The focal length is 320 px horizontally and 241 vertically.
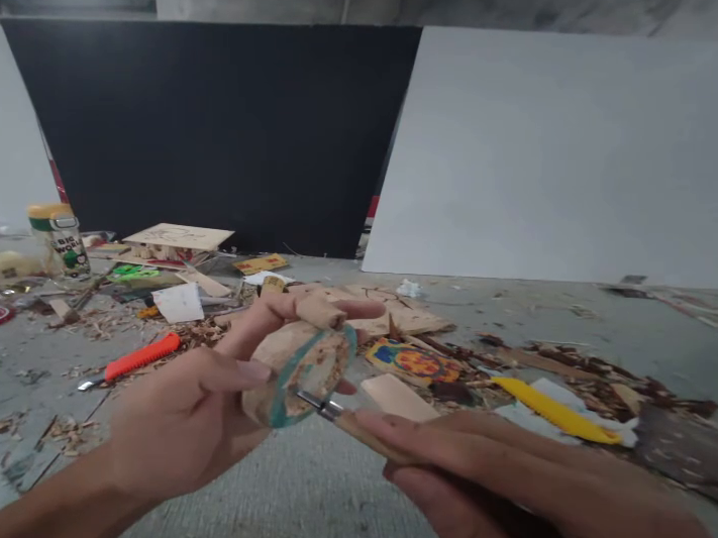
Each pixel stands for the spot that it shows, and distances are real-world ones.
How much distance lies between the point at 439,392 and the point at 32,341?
56.0 cm

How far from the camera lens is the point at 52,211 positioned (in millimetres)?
431

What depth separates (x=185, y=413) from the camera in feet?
0.302

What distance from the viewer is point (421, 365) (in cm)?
44.7

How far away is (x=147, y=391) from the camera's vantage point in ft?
0.278

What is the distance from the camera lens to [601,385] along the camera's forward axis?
1.696 ft

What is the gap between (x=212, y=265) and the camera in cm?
75.0

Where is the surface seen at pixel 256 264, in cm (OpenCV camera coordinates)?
(-24.2, -1.6, 74.8)

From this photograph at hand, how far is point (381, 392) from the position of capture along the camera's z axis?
0.388m

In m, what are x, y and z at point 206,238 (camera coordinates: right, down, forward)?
(-0.356, -0.104, 0.714)

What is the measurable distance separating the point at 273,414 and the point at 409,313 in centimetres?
50.3

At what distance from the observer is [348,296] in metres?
0.635

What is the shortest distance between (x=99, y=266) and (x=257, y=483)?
2.276 ft

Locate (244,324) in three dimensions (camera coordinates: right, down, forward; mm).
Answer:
(-50, 33, 134)

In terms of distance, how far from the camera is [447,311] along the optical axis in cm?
68.6
